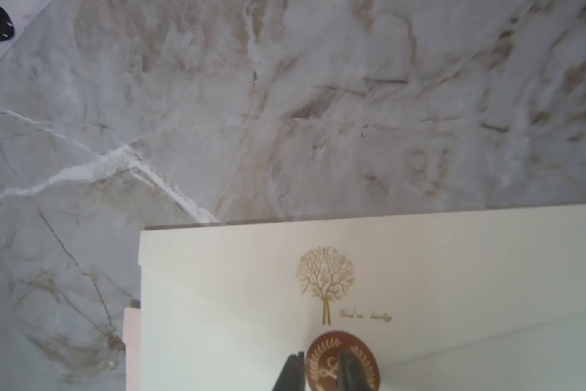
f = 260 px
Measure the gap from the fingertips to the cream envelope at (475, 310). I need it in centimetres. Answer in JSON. {"result_cm": 5.7}
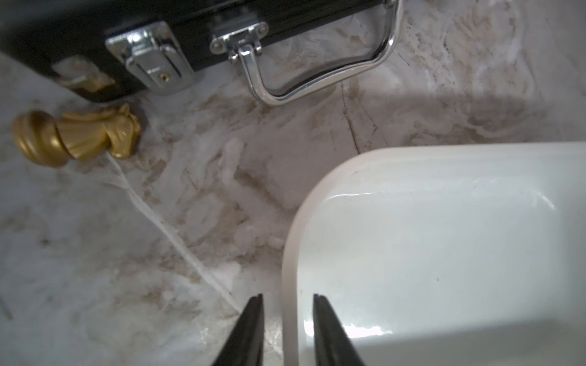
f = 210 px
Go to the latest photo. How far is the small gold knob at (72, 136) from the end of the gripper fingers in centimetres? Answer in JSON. {"result_cm": 14.3}
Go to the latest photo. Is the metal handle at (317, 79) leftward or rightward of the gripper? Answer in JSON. {"result": "right"}
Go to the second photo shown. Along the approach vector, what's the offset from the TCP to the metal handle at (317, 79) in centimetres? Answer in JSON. {"result_cm": 9.9}
